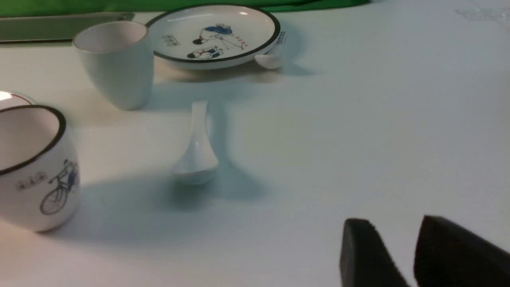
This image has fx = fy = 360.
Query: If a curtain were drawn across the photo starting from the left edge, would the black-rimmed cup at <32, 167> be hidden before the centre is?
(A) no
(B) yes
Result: (B)
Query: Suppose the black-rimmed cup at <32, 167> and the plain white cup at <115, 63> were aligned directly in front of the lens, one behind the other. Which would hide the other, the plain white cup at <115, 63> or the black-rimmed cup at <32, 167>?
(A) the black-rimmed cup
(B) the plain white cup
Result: (A)
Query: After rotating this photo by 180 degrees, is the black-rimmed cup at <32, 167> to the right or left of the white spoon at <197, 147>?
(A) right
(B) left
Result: (A)
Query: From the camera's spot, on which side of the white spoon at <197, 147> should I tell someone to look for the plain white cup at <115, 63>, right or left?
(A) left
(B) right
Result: (A)
